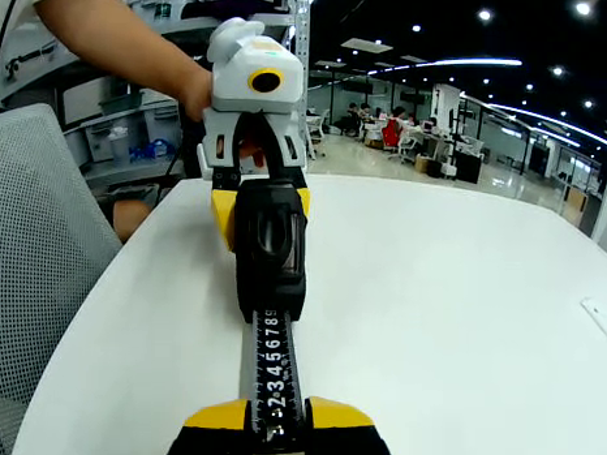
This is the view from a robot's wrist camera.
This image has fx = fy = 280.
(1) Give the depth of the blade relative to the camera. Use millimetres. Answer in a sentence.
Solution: The z-distance from the camera to the blade is 109 mm.
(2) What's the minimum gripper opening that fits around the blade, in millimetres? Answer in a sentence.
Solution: The width of the blade is 20 mm.
